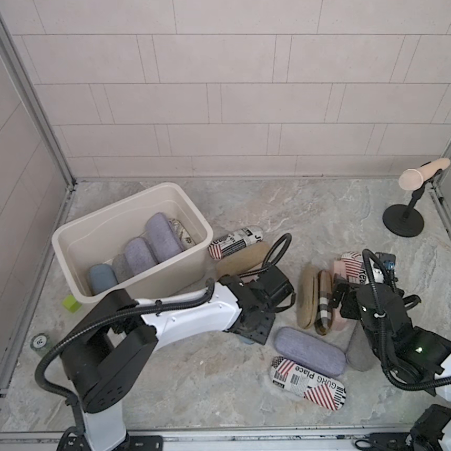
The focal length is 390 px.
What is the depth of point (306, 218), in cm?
113.1
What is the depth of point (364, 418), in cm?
79.0
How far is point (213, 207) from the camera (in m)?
1.156
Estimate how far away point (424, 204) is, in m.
1.163
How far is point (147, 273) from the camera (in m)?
0.806
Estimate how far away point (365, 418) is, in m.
0.792
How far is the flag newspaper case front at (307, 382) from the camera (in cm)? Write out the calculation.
Edge pixels: (270, 364), (344, 401)
True span ≈ 16.3 cm
Span in the image = √((344 − 270)² + (401 − 364)²) = 83 px
Distance from the camera = focal length × true span ÷ span in the image = 390 × 16.3 ÷ 83 = 76.6 cm
